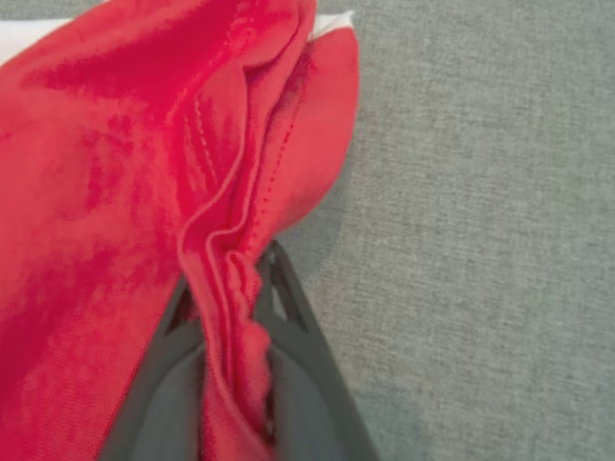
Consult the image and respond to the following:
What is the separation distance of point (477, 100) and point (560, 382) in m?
0.075

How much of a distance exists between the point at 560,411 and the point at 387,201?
2.43 inches

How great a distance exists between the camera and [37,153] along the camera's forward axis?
0.383ft

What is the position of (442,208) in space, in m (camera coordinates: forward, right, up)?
(0.141, 0.034, 0.006)

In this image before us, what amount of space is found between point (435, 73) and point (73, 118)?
0.331 ft

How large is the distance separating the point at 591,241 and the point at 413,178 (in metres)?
0.045

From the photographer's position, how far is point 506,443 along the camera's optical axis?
12.6 cm

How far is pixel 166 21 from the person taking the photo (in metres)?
0.121

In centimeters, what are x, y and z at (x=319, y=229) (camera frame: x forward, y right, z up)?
(13.7, 0.3, 0.0)

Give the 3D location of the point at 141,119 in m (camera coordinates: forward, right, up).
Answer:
(0.129, -0.043, 0.029)

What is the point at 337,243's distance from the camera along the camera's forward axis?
13.6cm

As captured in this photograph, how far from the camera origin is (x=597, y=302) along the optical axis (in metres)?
0.137

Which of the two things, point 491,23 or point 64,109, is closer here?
point 64,109

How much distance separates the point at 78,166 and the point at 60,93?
2.3 cm

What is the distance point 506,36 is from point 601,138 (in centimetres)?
3.9

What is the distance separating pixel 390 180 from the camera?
0.142 metres

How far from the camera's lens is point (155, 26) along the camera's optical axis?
12.1 centimetres

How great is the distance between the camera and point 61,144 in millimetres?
119

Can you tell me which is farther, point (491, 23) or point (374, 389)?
point (491, 23)

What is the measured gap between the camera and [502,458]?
126 mm

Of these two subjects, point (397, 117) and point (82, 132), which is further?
point (397, 117)
